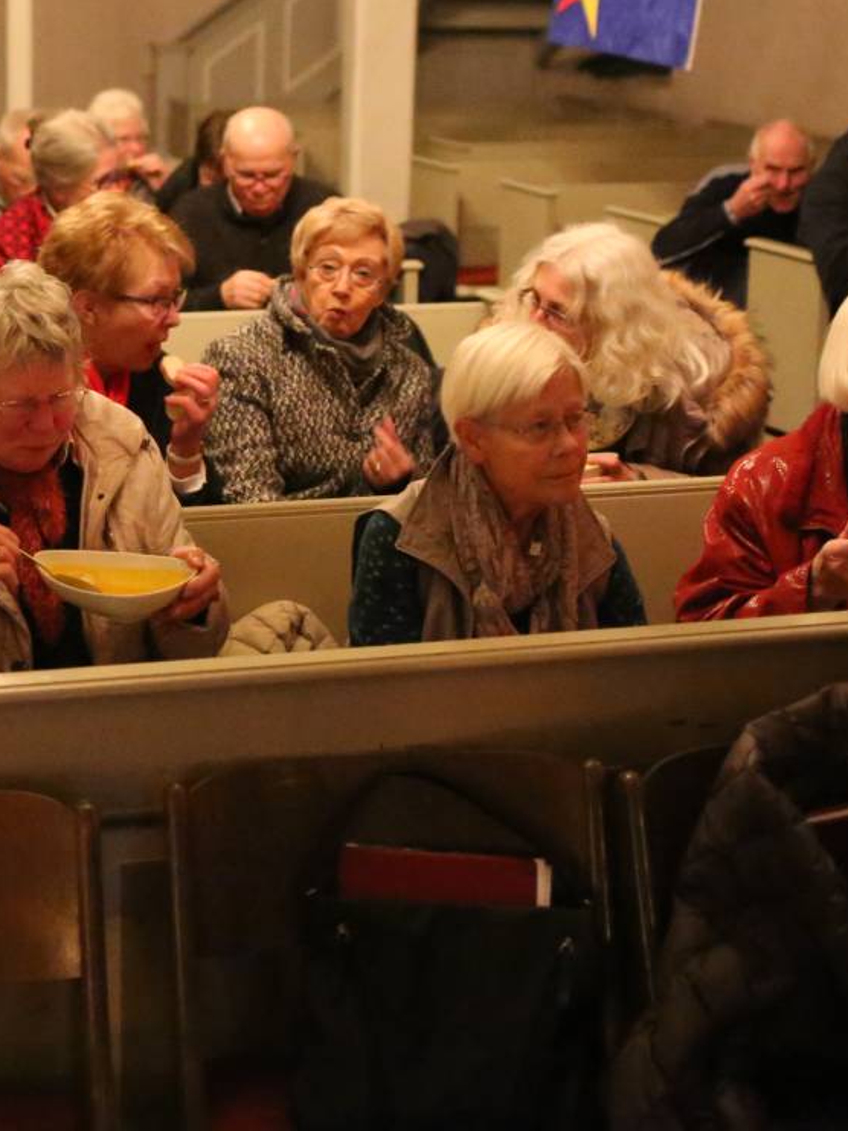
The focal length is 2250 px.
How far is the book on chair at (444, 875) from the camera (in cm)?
249.4
